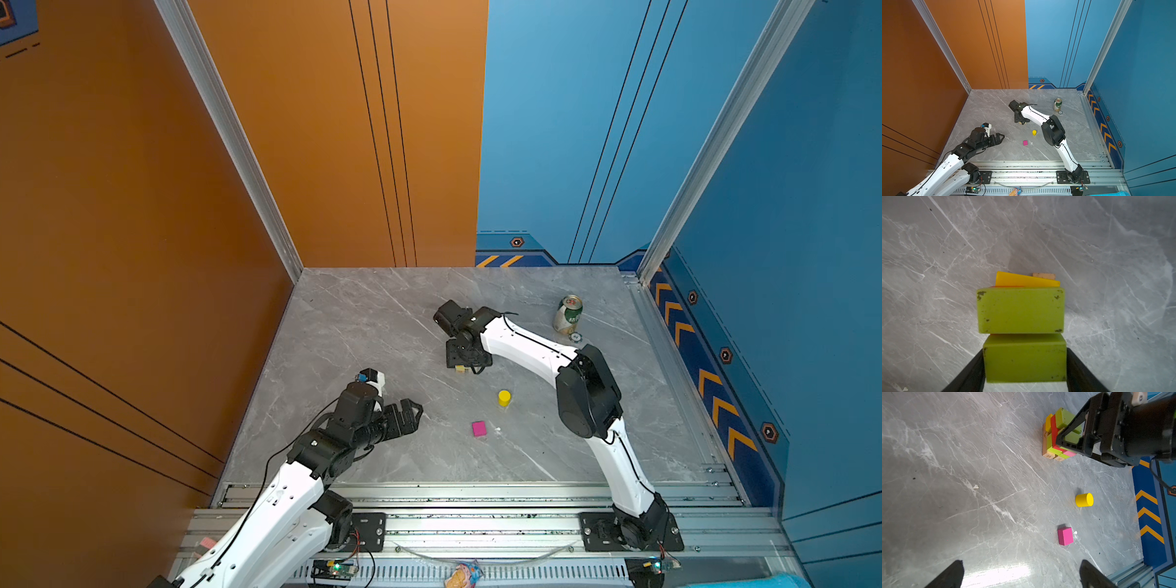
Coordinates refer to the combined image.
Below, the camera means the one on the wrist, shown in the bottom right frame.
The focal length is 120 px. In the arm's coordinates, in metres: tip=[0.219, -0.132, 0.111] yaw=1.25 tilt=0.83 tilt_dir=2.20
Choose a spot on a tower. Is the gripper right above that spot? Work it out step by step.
Tower: at (1051, 446)
Going straight down, the gripper lands at: (983, 545)
Gap right in the picture: about 0.117 m
Gap up in the picture: about 0.171 m
Picture right, in the arm's axes = (cos(yaw), sin(yaw)) = (cos(1.25), sin(1.25)) = (0.315, 0.949)
Picture up, in the arm's axes = (-sin(yaw), cos(yaw)) = (-0.949, 0.315)
Move = gap right * picture right + gap up * picture up = 0.117 * (0.315, 0.949) + 0.171 * (-0.949, 0.315) = (-0.125, 0.165) m
Goal = tip + move = (0.219, -0.132) + (-0.125, 0.165) = (0.094, 0.033) m
Length of the move = sqrt((-0.125)^2 + 0.165^2) = 0.207 m
Lined up (within 0.02 m)? 0.207 >= 0.02, so no
